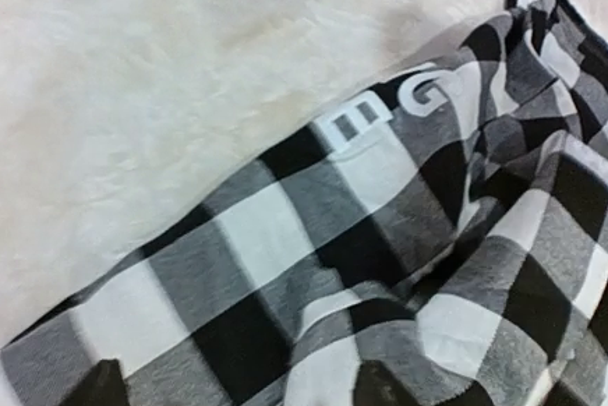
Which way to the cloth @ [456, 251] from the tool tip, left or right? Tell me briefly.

Right.

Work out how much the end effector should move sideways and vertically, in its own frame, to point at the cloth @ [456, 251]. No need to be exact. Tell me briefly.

You'd move 10 centimeters to the right and 4 centimeters down.

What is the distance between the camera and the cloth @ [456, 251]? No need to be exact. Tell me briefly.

It's about 20 centimeters away.

